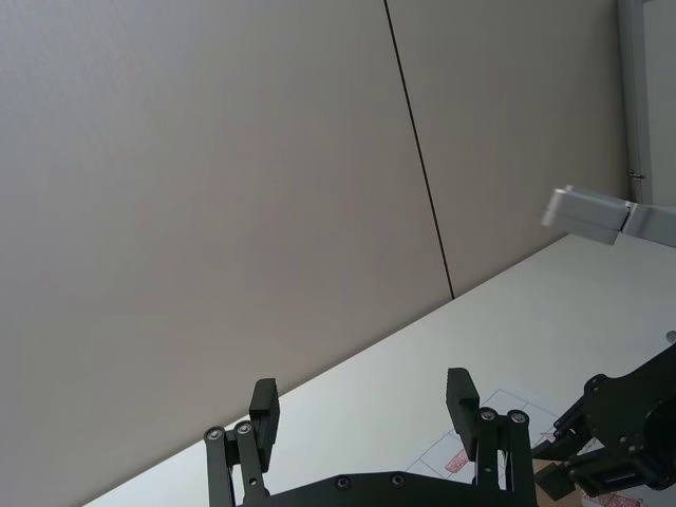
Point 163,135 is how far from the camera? 40.1cm
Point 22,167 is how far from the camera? 35.2cm
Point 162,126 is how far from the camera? 39.9cm
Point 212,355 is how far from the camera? 45.1cm
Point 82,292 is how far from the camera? 38.5cm
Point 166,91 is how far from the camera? 39.7cm
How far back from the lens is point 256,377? 47.6cm
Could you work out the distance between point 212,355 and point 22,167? 24.9cm
